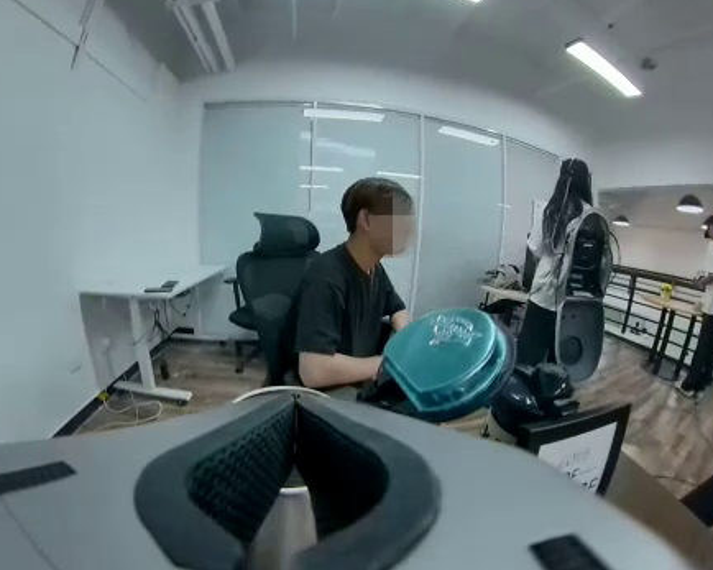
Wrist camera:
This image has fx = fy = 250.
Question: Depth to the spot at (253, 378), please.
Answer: The spot at (253, 378) sits about 175.3 centimeters away.

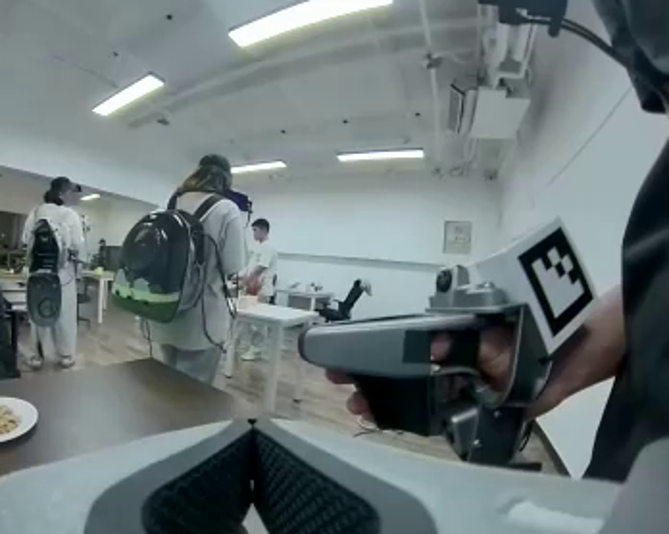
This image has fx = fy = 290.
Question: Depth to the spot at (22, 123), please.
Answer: The spot at (22, 123) sits about 232.4 centimeters away.

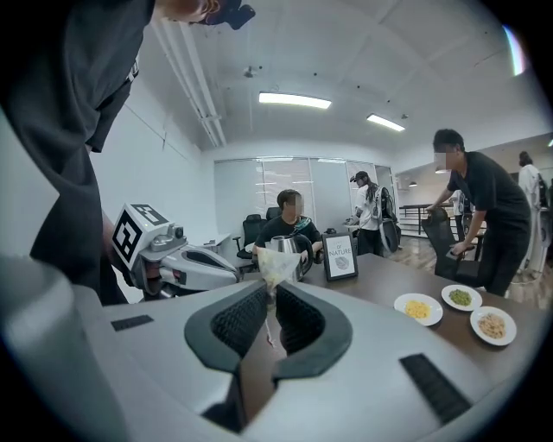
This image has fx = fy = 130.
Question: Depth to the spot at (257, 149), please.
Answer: The spot at (257, 149) sits about 285.0 centimeters away.

